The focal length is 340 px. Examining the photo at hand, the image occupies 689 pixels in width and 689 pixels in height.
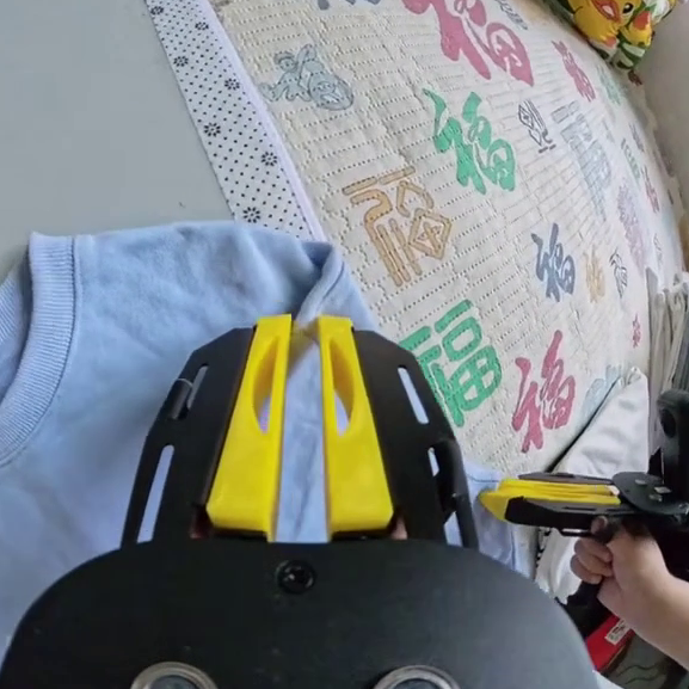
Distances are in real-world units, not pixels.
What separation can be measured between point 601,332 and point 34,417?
54.9 centimetres

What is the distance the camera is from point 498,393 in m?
0.279

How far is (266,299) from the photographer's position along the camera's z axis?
0.592ft

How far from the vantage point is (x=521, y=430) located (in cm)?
29.8

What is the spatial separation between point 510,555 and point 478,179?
376 mm

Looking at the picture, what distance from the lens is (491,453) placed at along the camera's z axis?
0.280 meters

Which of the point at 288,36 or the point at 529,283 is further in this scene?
the point at 529,283

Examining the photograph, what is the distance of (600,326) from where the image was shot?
36.1cm

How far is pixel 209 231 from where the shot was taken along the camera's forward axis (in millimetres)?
162

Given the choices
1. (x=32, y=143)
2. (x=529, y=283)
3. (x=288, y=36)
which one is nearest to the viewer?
(x=32, y=143)

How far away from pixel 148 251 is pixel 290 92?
0.151 m

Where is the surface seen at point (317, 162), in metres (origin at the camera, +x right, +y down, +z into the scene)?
(-0.016, -0.120, 0.202)

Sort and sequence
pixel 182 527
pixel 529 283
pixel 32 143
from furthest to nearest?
pixel 529 283 > pixel 32 143 > pixel 182 527

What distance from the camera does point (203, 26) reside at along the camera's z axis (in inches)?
6.16

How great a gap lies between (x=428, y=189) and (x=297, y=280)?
0.135 m

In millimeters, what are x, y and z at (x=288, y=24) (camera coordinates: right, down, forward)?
(-37, -252, 186)

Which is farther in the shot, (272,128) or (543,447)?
(543,447)

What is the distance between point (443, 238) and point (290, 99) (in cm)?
15.2

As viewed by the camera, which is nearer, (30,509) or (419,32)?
(30,509)

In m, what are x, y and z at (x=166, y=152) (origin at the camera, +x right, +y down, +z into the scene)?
(-0.102, -0.112, 0.156)

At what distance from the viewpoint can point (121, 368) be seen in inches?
5.82

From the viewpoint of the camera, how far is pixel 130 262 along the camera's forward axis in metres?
0.144

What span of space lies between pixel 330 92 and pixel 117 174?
161 mm
